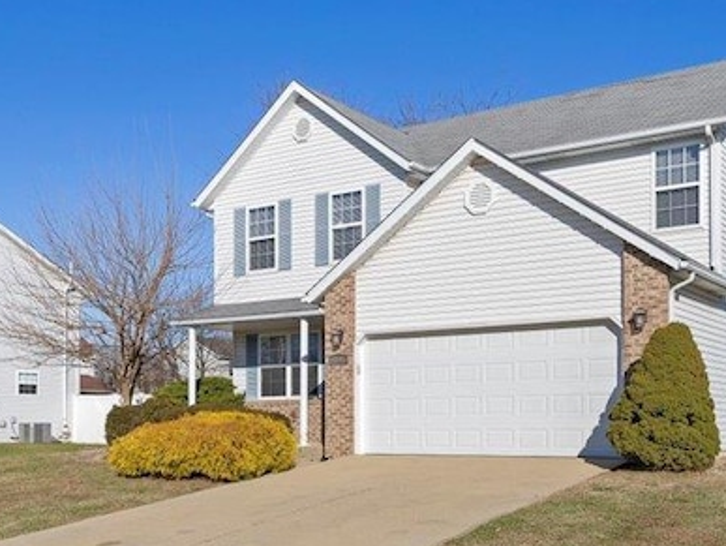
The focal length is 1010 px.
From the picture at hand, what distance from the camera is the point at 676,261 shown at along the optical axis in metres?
14.3

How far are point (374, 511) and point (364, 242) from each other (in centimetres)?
690

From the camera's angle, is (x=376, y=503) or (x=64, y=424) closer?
(x=376, y=503)

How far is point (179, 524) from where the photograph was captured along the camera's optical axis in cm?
1176

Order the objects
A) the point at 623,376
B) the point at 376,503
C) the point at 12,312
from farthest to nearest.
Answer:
1. the point at 12,312
2. the point at 623,376
3. the point at 376,503

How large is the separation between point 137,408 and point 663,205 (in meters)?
11.1

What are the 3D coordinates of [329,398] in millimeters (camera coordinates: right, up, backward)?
(-607, -2273, -18163)

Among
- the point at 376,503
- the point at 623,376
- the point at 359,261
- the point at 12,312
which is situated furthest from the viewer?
the point at 12,312

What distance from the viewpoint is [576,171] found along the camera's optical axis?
61.3 ft

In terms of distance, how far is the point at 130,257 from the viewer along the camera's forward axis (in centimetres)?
2529

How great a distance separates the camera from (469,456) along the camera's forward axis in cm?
1636

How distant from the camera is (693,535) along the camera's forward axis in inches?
359

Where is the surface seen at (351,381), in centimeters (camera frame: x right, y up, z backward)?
(-20, -194, -1787)

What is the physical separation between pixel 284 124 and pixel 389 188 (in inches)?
132

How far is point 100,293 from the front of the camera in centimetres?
2527

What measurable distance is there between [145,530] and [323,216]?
11148 mm

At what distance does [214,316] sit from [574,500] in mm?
12224

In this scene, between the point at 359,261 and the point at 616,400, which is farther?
the point at 359,261

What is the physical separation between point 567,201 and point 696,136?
326 cm

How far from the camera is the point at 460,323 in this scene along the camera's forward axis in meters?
16.7

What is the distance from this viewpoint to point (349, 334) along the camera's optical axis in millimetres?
18034

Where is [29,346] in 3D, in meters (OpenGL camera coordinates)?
(-9.46, -2.09, -28.99)
